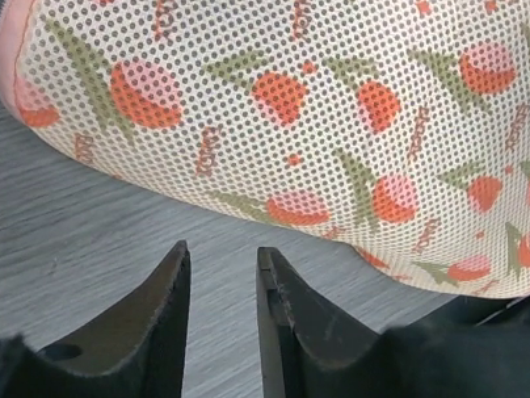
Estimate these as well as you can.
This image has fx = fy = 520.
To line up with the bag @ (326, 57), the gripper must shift right.
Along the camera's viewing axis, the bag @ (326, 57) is 7.9 inches out.
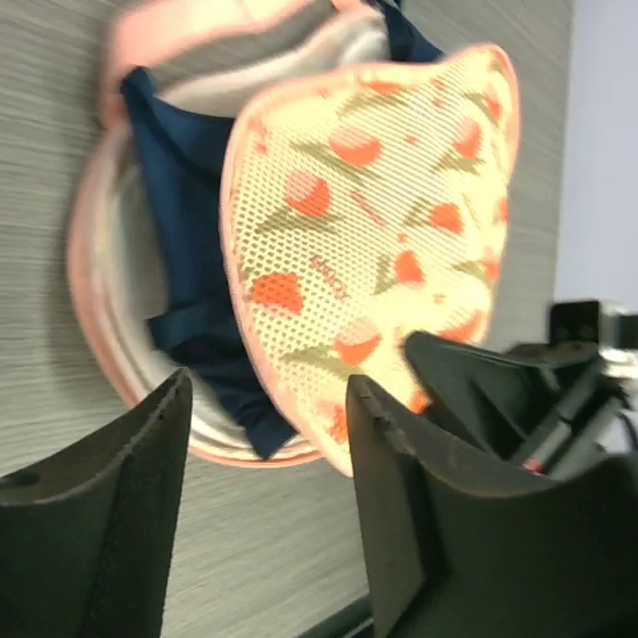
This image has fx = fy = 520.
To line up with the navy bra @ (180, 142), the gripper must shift left.
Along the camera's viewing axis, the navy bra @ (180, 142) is 8.0 inches out.
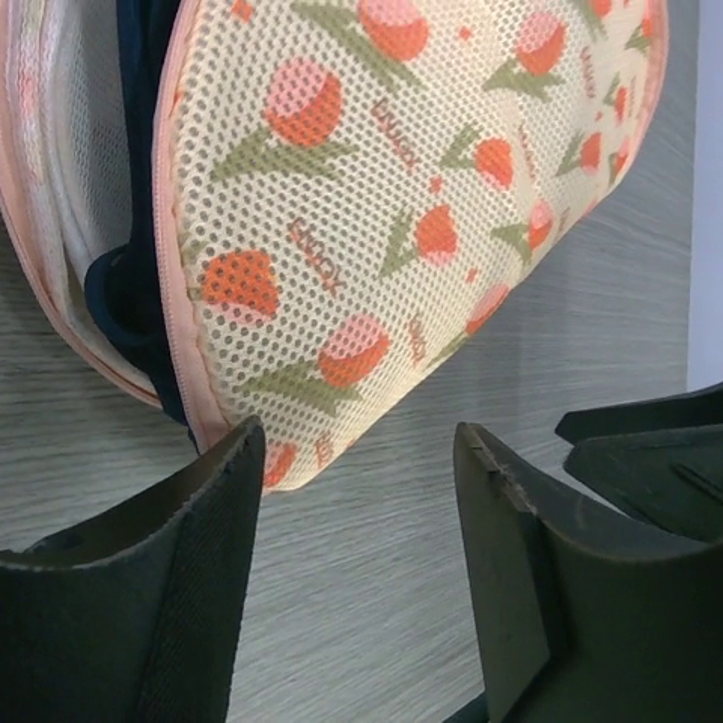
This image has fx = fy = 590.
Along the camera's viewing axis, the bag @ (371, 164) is 6.7 inches out.
